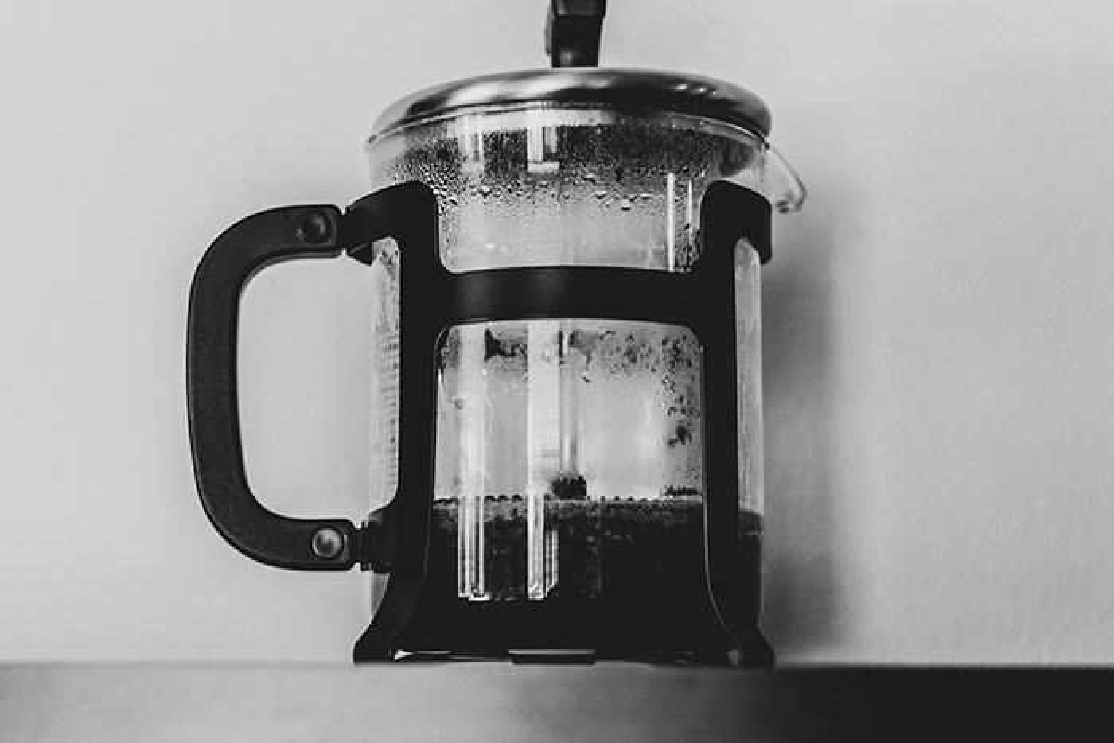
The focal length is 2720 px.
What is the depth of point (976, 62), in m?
0.774
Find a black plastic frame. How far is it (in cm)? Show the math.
Pixel: (416, 401)
Opposite edges: (191, 392), (736, 411)
Size in the image = √((736 − 191)² + (411 − 392)²) = 545 px
True size ≈ 13.5 cm
Distance = focal length × true size ÷ size in the image = 2720 × 13.5 ÷ 545 = 67.4 cm
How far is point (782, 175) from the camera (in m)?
0.753
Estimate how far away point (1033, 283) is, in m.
0.765
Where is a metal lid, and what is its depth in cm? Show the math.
Pixel: (586, 93)
Opposite edges: (379, 115), (761, 99)
Size in the image = √((761 − 379)² + (115 − 99)²) = 382 px
True size ≈ 9.5 cm
Distance = focal length × true size ÷ size in the image = 2720 × 9.5 ÷ 382 = 67.6 cm
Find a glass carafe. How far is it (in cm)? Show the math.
Pixel: (535, 366)
Opposite edges: (482, 653), (597, 18)
Size in the image = √((597 − 482)² + (653 − 18)²) = 645 px
True size ≈ 16.0 cm
Distance = focal length × true size ÷ size in the image = 2720 × 16.0 ÷ 645 = 67.5 cm
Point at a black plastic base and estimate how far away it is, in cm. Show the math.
Pixel: (570, 635)
Opposite edges: (366, 632), (764, 638)
Size in the image = √((764 − 366)² + (638 − 632)²) = 398 px
True size ≈ 9.6 cm
Distance = focal length × true size ÷ size in the image = 2720 × 9.6 ÷ 398 = 65.6 cm
